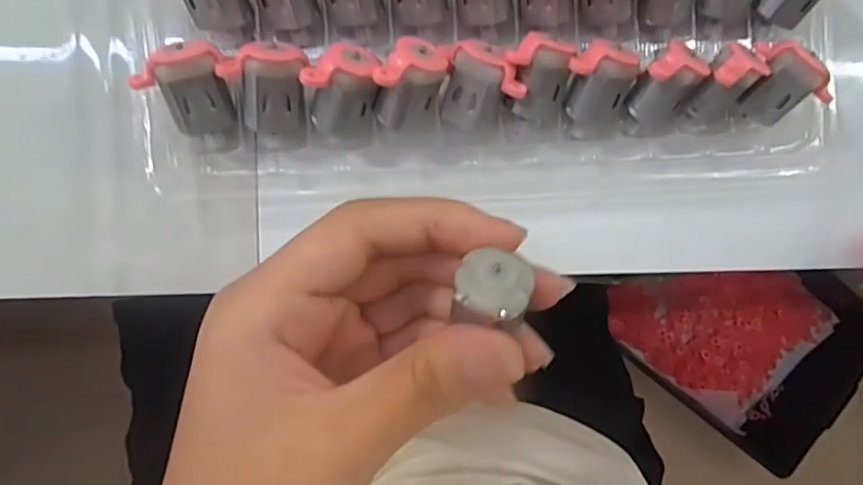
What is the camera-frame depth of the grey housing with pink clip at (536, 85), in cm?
19.6
